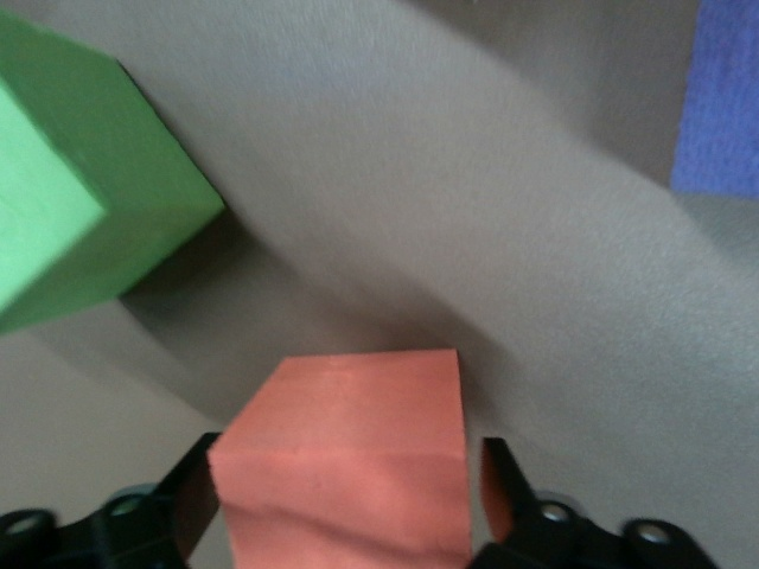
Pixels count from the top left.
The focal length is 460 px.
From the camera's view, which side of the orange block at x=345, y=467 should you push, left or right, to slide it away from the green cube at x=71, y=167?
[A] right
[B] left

[B] left

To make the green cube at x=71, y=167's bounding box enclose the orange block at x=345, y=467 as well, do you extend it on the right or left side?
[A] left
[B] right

[B] right

